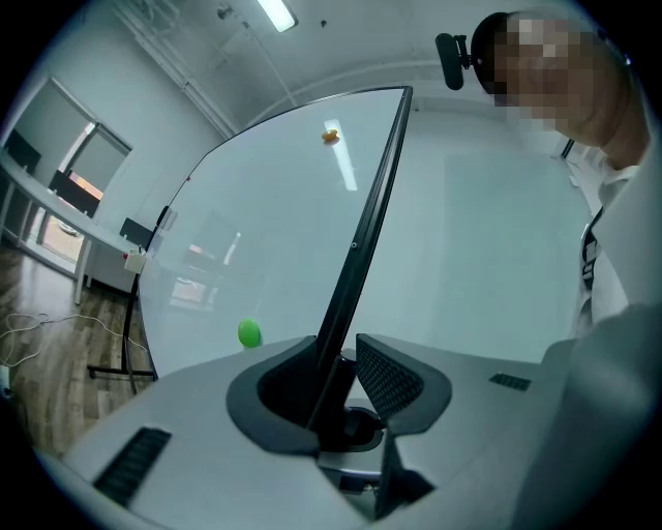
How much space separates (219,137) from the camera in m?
1.759

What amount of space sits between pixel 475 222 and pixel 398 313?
62.2 centimetres

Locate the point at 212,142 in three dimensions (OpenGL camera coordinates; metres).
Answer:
(-1.873, 1.862, -1.705)

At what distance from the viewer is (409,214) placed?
2.507 feet

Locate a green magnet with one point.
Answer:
[249, 332]

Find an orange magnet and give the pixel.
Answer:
[329,134]

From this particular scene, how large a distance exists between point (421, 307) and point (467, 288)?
0.760 ft

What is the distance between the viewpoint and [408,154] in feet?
2.949

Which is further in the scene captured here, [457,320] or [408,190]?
[408,190]

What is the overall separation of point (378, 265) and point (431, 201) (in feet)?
1.576

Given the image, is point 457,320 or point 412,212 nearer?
point 457,320

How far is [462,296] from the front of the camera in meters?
0.563

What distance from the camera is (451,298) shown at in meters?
0.580

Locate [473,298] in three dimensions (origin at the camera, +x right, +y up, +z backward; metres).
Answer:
(0.613, -0.161, -0.540)

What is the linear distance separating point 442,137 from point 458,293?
3.895 ft

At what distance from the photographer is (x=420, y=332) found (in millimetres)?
581

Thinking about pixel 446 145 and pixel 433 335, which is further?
pixel 446 145

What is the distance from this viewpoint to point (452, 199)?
0.709 metres

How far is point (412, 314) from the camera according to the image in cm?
61.8
